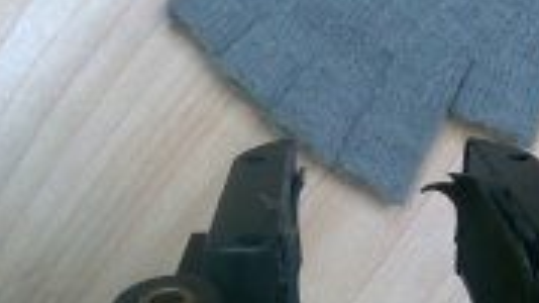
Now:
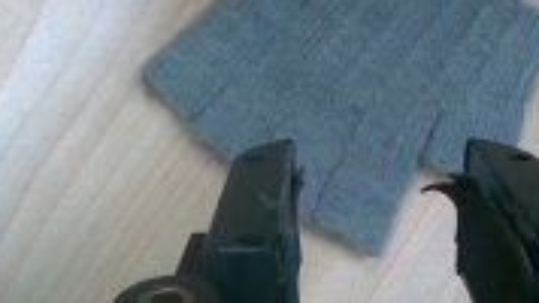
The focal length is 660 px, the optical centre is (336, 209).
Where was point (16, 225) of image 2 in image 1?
[33, 153]
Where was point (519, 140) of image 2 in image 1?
out of view
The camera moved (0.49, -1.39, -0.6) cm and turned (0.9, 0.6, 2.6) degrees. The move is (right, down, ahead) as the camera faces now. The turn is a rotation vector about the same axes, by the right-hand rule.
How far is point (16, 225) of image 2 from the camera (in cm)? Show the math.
Match in image 1: (33, 153)
Lens distortion: small
With the camera's turn undone = (33, 153) rotated by (-0.9, -0.6, -2.6) degrees = (23, 177)
Parallax in y = 177 - 225 = -48 px
Pixels from centre = 177 - 209 = -32 px
Depth = (focal length * move down - pixels from centre * move ahead) / parallax = (660 * (-1.39) - (-32) * (-0.6)) / (-48) = (-917.4 - 19.2) / (-48) = -936.6 / (-48) = 19.5 cm
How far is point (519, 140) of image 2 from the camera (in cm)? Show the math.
Match in image 1: out of view, so can't triangulate
Depth ~ 23.0 cm
